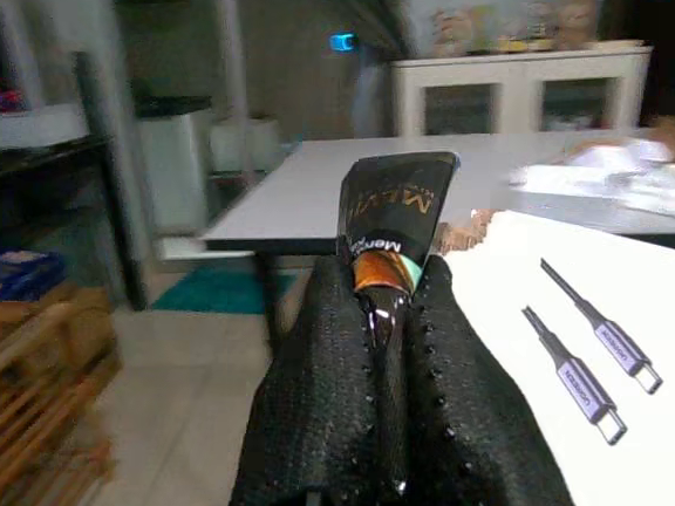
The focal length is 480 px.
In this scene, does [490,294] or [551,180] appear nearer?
[490,294]

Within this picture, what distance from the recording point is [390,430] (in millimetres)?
65

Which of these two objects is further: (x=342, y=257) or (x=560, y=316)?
(x=560, y=316)

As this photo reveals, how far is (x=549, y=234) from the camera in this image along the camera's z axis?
146 mm

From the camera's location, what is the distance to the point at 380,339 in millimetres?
74

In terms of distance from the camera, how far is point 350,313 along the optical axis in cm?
7.3

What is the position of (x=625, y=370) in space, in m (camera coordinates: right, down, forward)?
(0.076, 0.031, 0.126)

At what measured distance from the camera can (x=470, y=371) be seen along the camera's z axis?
0.211 ft

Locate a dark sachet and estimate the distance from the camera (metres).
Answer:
(389, 240), 0.093 metres

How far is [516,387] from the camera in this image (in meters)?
0.065

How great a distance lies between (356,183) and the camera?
4.35 inches

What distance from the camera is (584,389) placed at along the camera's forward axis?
0.403ft

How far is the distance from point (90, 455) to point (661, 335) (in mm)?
1172

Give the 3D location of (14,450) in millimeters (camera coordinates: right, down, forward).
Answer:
(-580, 354, 866)

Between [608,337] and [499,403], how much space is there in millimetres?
89

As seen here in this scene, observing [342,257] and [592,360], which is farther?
[592,360]

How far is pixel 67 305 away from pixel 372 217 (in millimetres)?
1013
